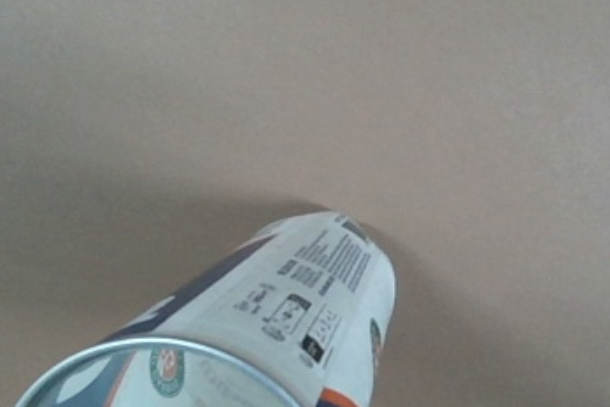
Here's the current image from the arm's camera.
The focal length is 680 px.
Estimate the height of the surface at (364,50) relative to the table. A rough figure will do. ~0 mm
